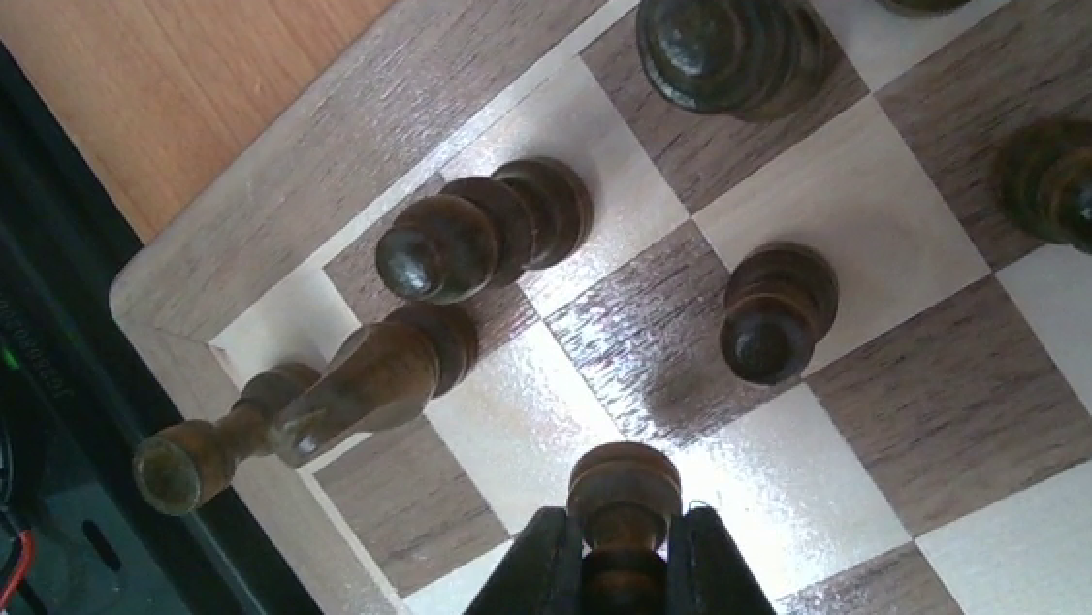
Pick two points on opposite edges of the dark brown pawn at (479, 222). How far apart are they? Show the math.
Actual span: about 1.4 cm
Edges: (464, 179), (501, 285)
Apparent span = sqrt((501 - 464)^2 + (285 - 179)^2) = 112 px
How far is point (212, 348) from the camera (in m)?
0.15
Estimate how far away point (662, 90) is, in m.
0.07
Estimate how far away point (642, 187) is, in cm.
11.5
